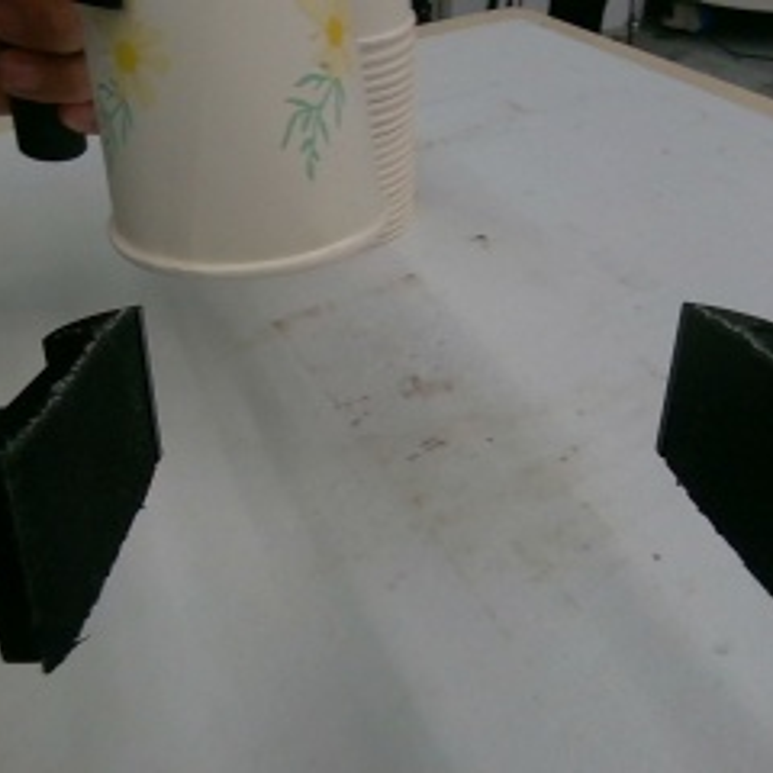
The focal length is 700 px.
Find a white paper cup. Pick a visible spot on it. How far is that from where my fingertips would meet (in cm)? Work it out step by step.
Where the fingertips would meet: at (409, 426), depth ≈ 11.2 cm
White paper cup: at (227, 78), depth ≈ 14.0 cm
Forward = object depth - fingertip depth = 14.0 - 11.2 = 2.8 cm
Right of the fingertips ≈ -3.4 cm
Down from the fingertips ≈ -6.8 cm
Straight-line distance = √(forward² + right² + down²) = √(2.8² + (-3.4)² + (-6.8)²) = 8.1 cm
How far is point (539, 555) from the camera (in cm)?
22.0
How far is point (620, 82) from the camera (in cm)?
51.0
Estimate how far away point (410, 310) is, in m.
0.317
